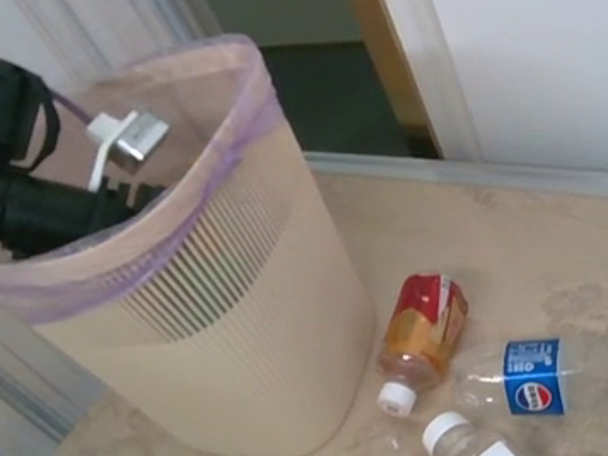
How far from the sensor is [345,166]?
3.059 ft

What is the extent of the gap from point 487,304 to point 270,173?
0.278 meters

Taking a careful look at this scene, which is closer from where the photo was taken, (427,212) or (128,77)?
(128,77)

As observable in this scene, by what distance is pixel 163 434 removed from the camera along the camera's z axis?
27.88 inches

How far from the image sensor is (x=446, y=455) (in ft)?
1.676

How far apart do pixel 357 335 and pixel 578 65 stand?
0.376 metres

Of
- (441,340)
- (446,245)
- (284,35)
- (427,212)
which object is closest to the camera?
(441,340)

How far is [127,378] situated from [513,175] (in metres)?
0.481

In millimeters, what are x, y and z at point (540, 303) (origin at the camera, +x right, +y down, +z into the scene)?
(223, 71, 617)

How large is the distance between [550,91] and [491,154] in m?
0.149

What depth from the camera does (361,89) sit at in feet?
8.691

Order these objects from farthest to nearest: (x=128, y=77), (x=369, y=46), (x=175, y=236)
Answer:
(x=369, y=46) → (x=128, y=77) → (x=175, y=236)

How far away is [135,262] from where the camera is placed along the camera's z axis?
16.62 inches

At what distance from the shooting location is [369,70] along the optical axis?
2.730 metres

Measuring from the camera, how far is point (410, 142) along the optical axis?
95.3cm

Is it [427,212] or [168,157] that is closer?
[168,157]

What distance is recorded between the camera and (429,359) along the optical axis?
573 mm

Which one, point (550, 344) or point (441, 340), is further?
point (441, 340)

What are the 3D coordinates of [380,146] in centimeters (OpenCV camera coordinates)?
(26.4, -28.0, 230.6)

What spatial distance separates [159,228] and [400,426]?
0.297 m

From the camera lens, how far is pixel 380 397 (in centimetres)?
57.4

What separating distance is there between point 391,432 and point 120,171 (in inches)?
13.40

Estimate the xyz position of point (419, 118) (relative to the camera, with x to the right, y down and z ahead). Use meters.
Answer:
(0.158, -0.148, 0.909)
